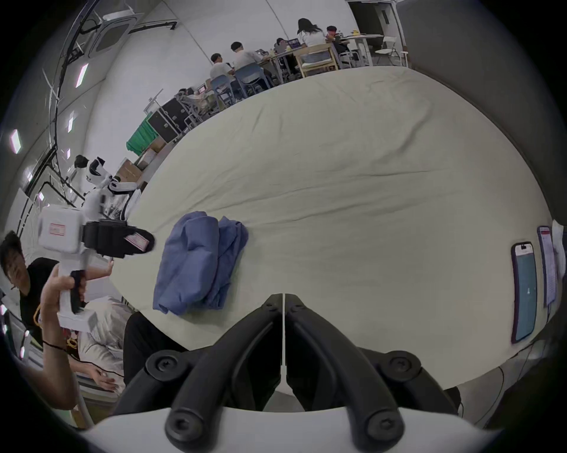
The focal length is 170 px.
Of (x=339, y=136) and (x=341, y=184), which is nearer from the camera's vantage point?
(x=341, y=184)

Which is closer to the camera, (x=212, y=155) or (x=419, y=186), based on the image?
(x=419, y=186)

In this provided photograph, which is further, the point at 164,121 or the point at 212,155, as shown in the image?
the point at 164,121

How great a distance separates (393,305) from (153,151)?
329.15 inches

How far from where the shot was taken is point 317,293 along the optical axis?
0.707ft

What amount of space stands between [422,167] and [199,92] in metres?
4.85

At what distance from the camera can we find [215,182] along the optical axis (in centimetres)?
47.4

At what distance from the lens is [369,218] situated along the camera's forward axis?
0.24 meters

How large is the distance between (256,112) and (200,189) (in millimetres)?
515

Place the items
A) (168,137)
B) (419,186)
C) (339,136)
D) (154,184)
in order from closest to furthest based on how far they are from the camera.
(419,186) < (339,136) < (154,184) < (168,137)

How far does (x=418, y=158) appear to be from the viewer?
0.808ft

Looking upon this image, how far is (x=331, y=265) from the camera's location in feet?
0.74

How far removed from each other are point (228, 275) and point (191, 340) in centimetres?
16.2

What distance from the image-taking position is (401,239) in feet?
0.66

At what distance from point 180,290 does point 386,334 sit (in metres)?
0.30

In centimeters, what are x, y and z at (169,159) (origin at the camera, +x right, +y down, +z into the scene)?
(-87.5, -51.3, 103.4)

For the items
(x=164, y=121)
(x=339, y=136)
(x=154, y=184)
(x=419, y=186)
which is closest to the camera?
(x=419, y=186)

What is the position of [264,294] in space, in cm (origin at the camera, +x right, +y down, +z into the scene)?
(-2.9, 10.4, 24.4)

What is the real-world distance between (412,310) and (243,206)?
35.9 cm

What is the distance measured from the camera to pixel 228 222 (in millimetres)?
312

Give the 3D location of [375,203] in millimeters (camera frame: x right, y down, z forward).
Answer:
(149, -38, 244)

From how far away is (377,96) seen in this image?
1.356 ft

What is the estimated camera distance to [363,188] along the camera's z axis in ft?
0.87
